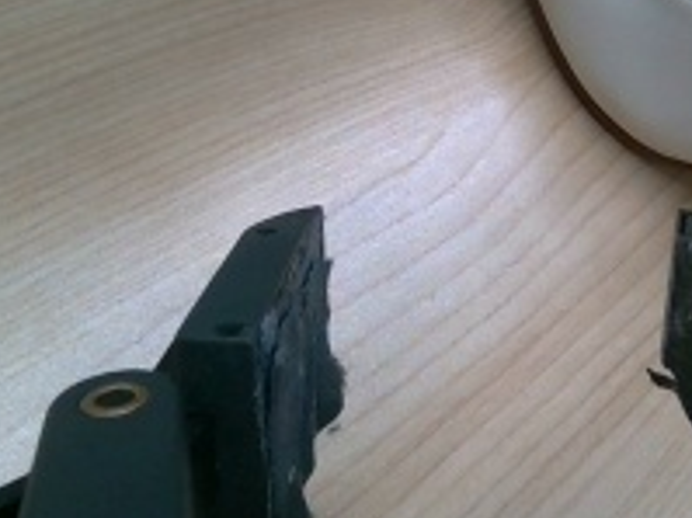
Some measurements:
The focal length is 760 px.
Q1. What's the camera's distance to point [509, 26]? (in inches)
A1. 7.6

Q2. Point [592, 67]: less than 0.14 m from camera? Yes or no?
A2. No.

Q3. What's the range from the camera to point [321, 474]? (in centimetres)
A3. 14.1

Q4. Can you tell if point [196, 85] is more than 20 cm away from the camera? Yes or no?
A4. No.

